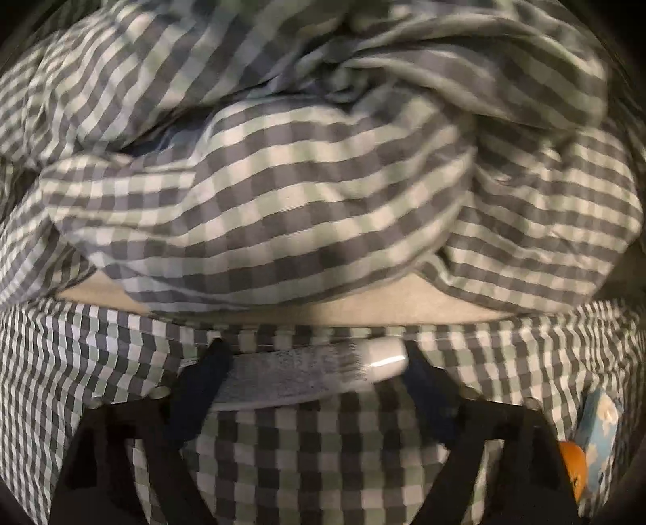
Measured from the camera, the spot at (434, 303) sits behind the checked sheet seen at (307, 465) by 44 millimeters.
Looking through the camera, the white tube seen at (299, 372) is about 95 millimeters away.
Between the checked sheet seen at (307, 465) and the white tube seen at (299, 372), the distance is 43 millimeters.
Seen from the camera, the spot at (322, 475) lies at a depth of 80 millimeters.
Measured point to point, the spot at (266, 92) and the spot at (252, 229) are 66 millimeters apart.
The spot at (185, 185) sits 101 millimeters from the camera.
